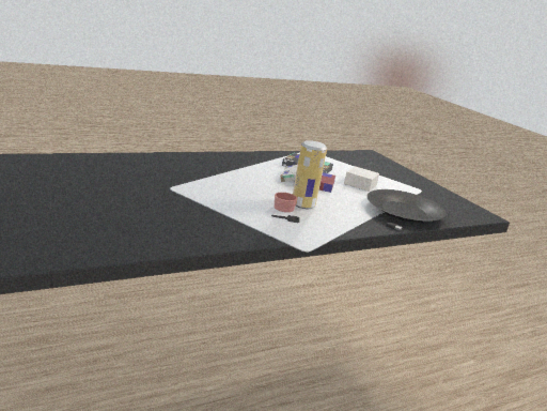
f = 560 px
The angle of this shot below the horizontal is 22 deg.
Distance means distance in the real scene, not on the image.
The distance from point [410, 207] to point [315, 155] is 287 mm.
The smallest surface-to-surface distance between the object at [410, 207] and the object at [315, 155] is 119 mm.
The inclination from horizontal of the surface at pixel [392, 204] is 2 deg.
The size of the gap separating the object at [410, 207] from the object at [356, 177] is 31 mm.
